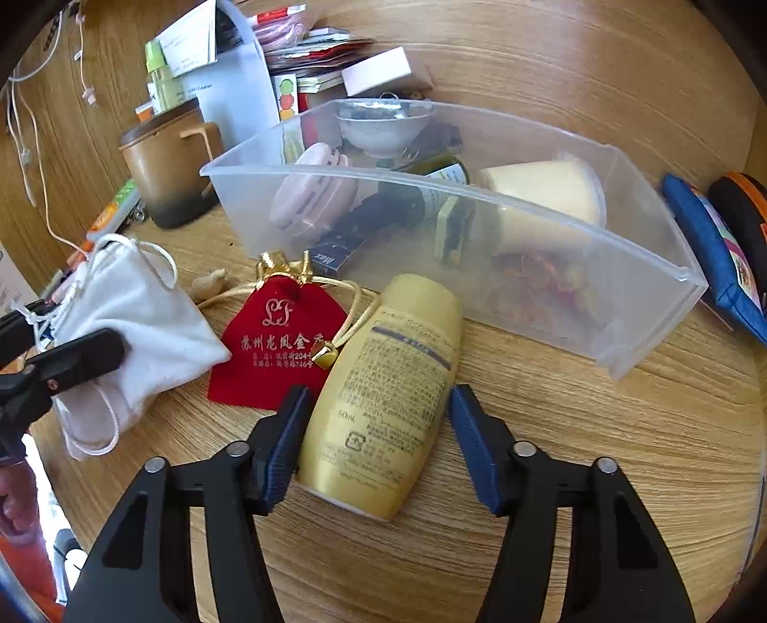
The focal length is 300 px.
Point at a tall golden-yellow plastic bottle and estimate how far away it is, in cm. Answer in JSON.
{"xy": [377, 416], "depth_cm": 8.9}
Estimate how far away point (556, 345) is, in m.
0.133
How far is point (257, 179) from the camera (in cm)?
12.5
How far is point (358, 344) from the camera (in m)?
0.108
